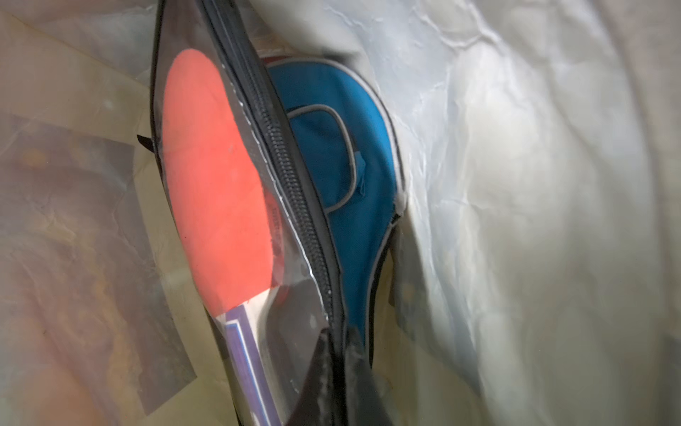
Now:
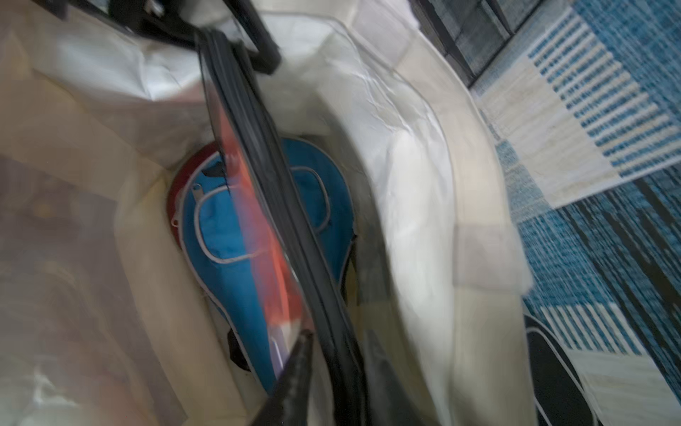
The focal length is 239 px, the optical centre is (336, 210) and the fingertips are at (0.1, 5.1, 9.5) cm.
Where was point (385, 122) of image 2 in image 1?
[441, 32]
